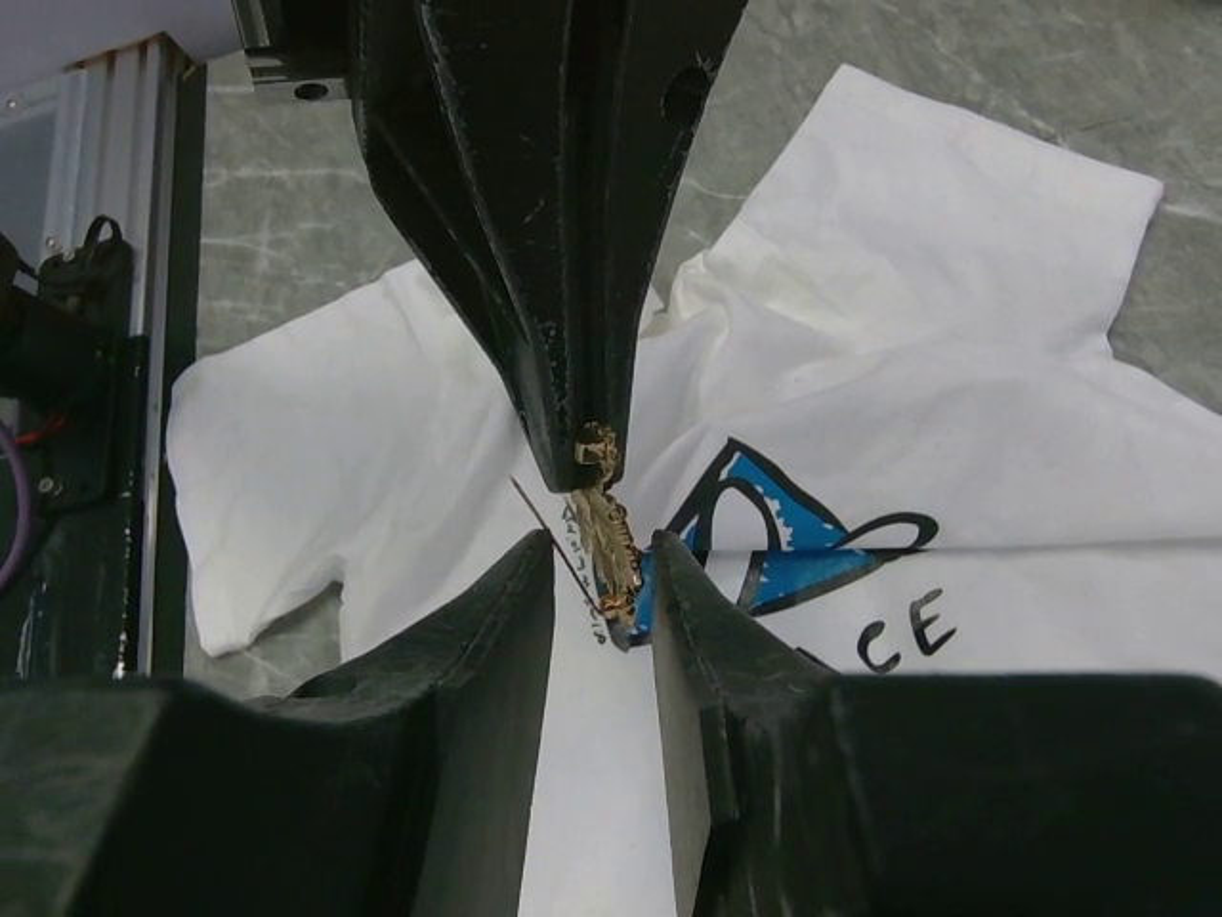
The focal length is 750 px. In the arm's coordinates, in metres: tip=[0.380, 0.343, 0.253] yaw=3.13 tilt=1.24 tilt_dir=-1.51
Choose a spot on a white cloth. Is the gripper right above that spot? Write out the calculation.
White cloth: at (884, 354)
Where the gripper would land: (598, 547)
Gap right in the picture ≈ 0.092 m
Gap up in the picture ≈ 0.136 m
Picture right, in the arm's axes = (cos(yaw), sin(yaw)) = (cos(3.13), sin(3.13)) = (-1.000, 0.012)
Picture up, in the arm's axes = (-sin(yaw), cos(yaw)) = (-0.012, -1.000)
Move = gap right · picture right + gap up · picture up = 0.092 · (-1.000, 0.012) + 0.136 · (-0.012, -1.000) = (-0.094, -0.135) m
Goal = tip + move = (0.380, 0.343) + (-0.094, -0.135) = (0.286, 0.208) m
Distance to move = √((-0.094)² + (-0.135)²) = 0.165 m
Lined up (within 0.02 m)? 0.165 ≥ 0.02, so no
